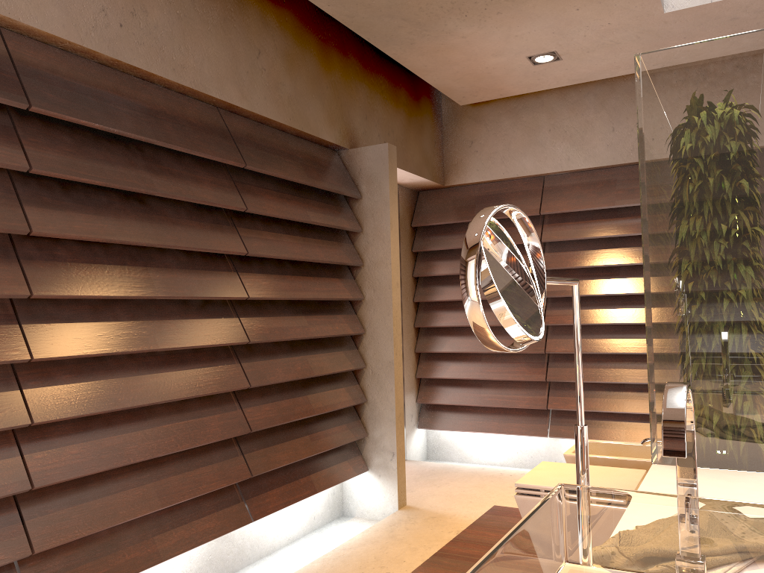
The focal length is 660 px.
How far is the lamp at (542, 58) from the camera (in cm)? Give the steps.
Endpoints: (530, 61), (559, 55)
Physical size ≈ 17.5 cm
Size in pixels = √((559 - 530)² + (61 - 55)²) = 30 px
Distance from the camera = focal length · physical size / size in pixels = 660 · 17.5 / 30 = 385.0 cm
